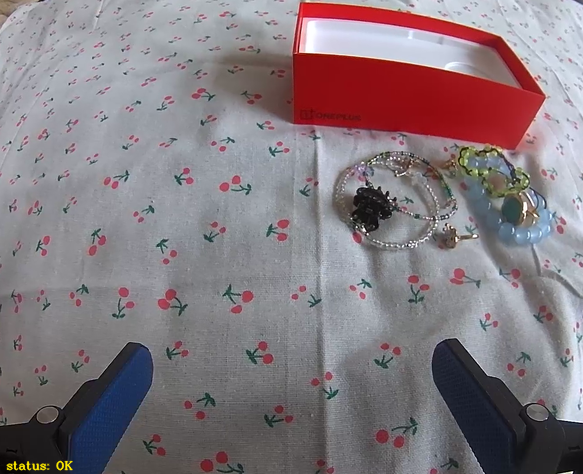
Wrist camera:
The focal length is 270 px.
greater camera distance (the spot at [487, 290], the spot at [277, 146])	spot at [277, 146]
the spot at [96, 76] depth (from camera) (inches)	10.2
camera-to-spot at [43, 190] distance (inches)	7.7
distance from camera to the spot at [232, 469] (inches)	4.6
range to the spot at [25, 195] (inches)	7.8
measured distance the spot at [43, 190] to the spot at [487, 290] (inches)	12.1
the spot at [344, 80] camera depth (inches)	7.3
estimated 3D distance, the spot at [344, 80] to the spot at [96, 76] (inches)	9.8
